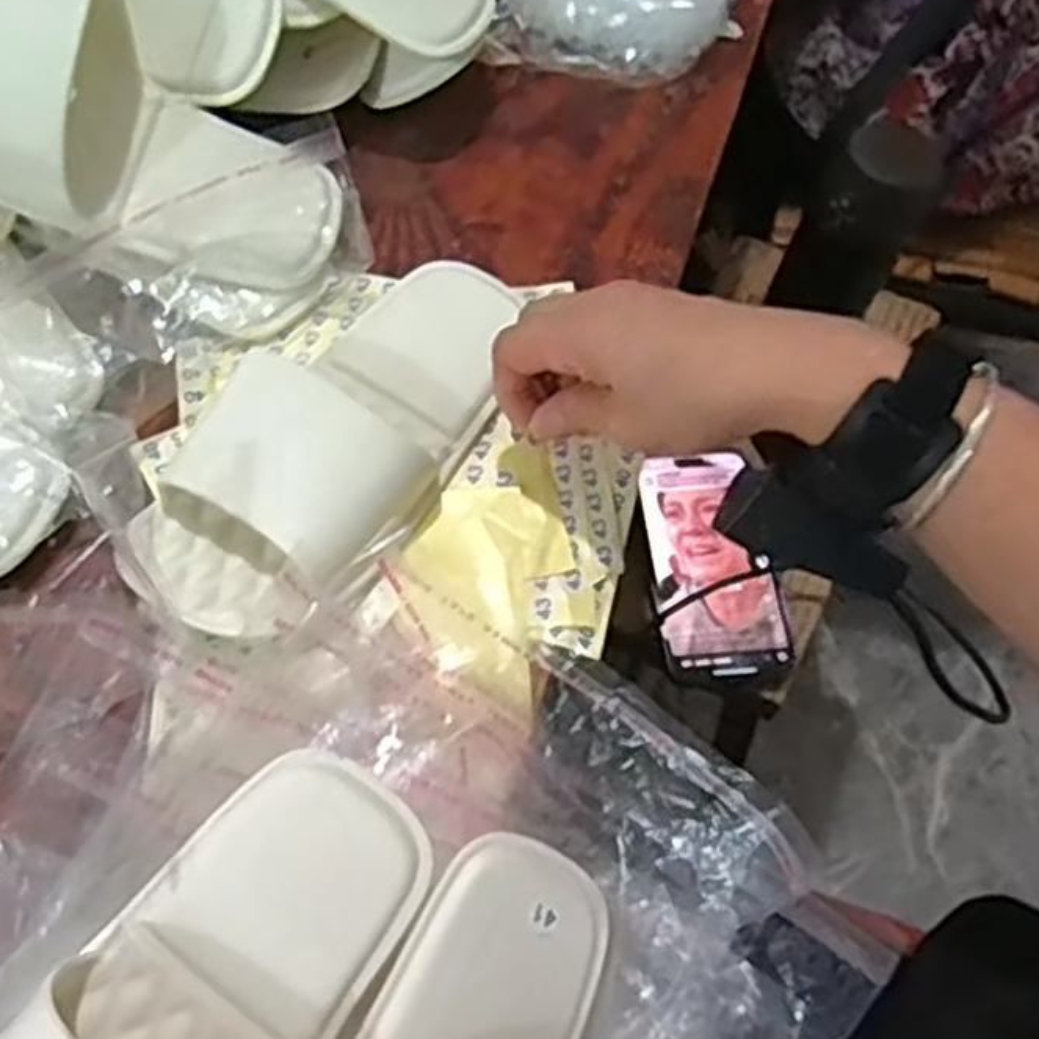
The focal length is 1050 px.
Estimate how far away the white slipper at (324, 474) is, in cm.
46.8
